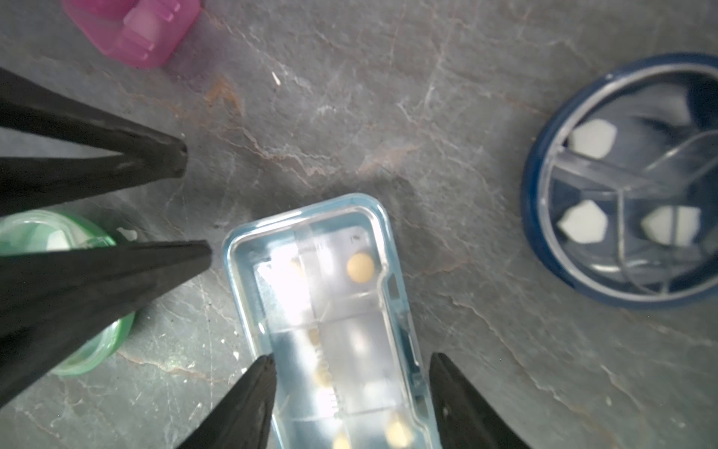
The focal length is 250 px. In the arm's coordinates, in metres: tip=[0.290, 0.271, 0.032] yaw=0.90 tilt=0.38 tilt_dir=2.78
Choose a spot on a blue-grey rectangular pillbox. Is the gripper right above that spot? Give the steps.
Blue-grey rectangular pillbox: pixel (334, 311)
Where the gripper would land: (357, 345)
Gap right in the picture ≈ -0.010 m
Gap up in the picture ≈ 0.014 m
Picture right, in the arm's axes = (cos(yaw), sin(yaw)) = (cos(0.90), sin(0.90)) = (0.622, 0.783)
Picture up, in the arm's axes = (-sin(yaw), cos(yaw)) = (-0.783, 0.622)
Move = gap right × picture right + gap up × picture up = -0.010 × (0.622, 0.783) + 0.014 × (-0.783, 0.622) = (-0.017, 0.001) m
Target = tip + move = (0.290, 0.271) + (-0.017, 0.001) = (0.273, 0.272) m
Length of the move = √((-0.017)² + 0.001²) = 0.017 m
Lined up (within 0.02 m)? 0.017 < 0.02, so yes
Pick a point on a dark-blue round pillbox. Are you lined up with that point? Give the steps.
Dark-blue round pillbox: pixel (622, 183)
Where the gripper would land: (357, 345)
Gap right in the picture ≈ 0.094 m
Gap up in the picture ≈ 0.065 m
Picture right, in the arm's axes = (cos(yaw), sin(yaw)) = (cos(0.90), sin(0.90)) = (0.622, 0.783)
Picture up, in the arm's axes = (-sin(yaw), cos(yaw)) = (-0.783, 0.622)
Move = gap right × picture right + gap up × picture up = 0.094 × (0.622, 0.783) + 0.065 × (-0.783, 0.622) = (0.008, 0.114) m
Target = tip + move = (0.290, 0.271) + (0.008, 0.114) = (0.298, 0.385) m
Length of the move = √(0.008² + 0.114²) = 0.114 m
Lined up (within 0.02 m)? 0.114 ≥ 0.02, so no
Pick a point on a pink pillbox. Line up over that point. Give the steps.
Pink pillbox: pixel (136, 27)
Where the gripper would land: (357, 345)
Gap right in the picture ≈ -0.083 m
Gap up in the picture ≈ 0.118 m
Picture right, in the arm's axes = (cos(yaw), sin(yaw)) = (cos(0.90), sin(0.90)) = (0.622, 0.783)
Picture up, in the arm's axes = (-sin(yaw), cos(yaw)) = (-0.783, 0.622)
Move = gap right × picture right + gap up × picture up = -0.083 × (0.622, 0.783) + 0.118 × (-0.783, 0.622) = (-0.144, 0.008) m
Target = tip + move = (0.290, 0.271) + (-0.144, 0.008) = (0.146, 0.279) m
Length of the move = √((-0.144)² + 0.008²) = 0.144 m
Lined up before the move (within 0.02 m)? 0.144 ≥ 0.02, so no
